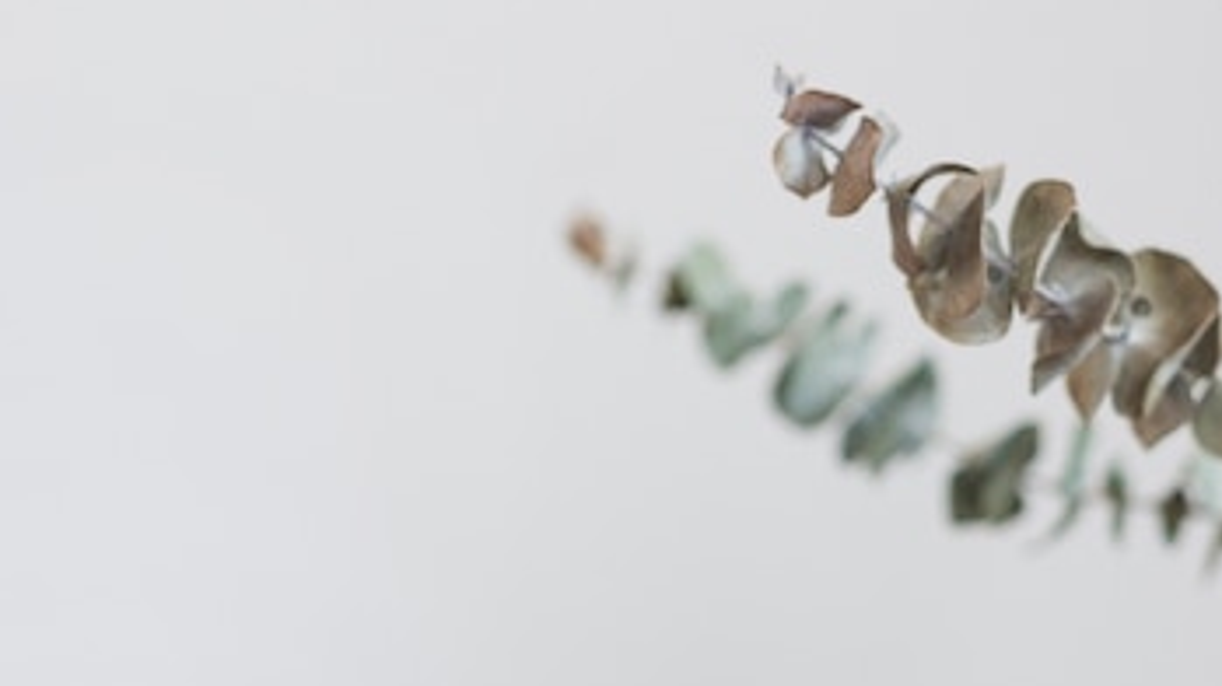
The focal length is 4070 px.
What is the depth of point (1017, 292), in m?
0.536
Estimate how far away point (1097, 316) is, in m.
0.546
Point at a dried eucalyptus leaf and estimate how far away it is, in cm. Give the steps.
Position in the image: (1164, 344)
Endpoints: (1150, 446), (1178, 253)
Span in the image = sqrt((1178 - 1150)^2 + (446 - 253)^2) = 195 px
Actual span: about 2.7 cm
Depth = focal length * actual span / span in the image = 4070 * 2.7 / 195 = 56.4 cm
